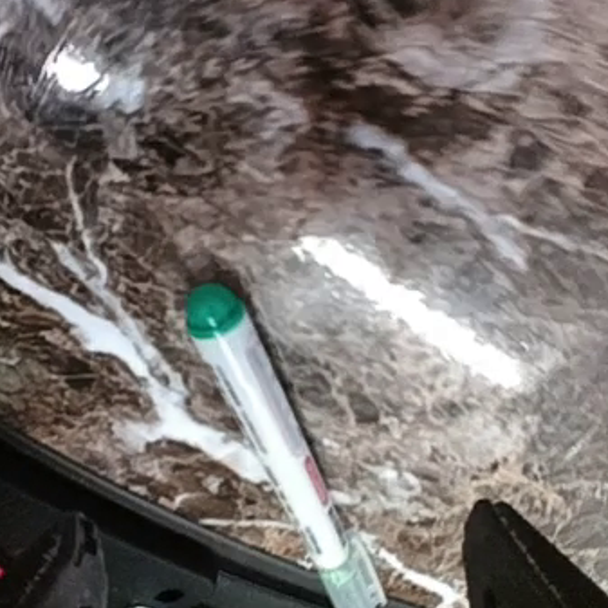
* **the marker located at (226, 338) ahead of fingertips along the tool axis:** 0.031 m
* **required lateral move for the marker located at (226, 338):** left
